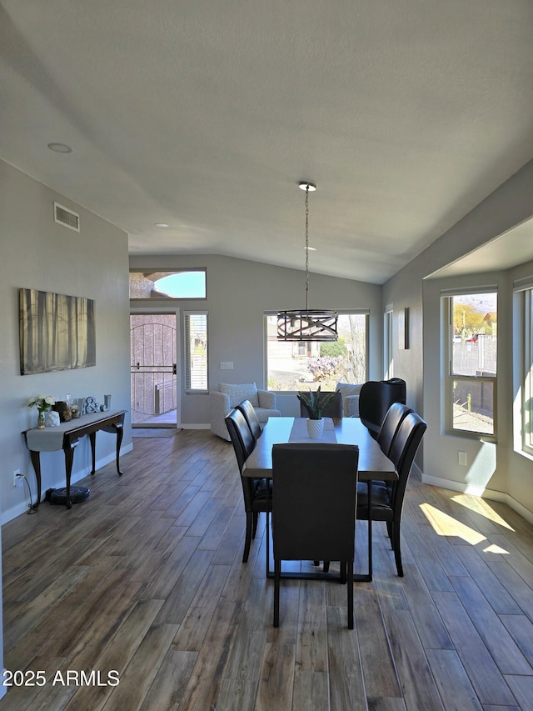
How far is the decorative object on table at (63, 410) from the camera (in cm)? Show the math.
Edge pixels: (62, 401), (62, 422)
Real size ≈ 20.4 cm
Size in the image = 422 - 401 = 21 px
Focal length ≈ 480 px
Depth = focal length * real size / size in the image = 480 * 20.4 / 21 = 466.3 cm
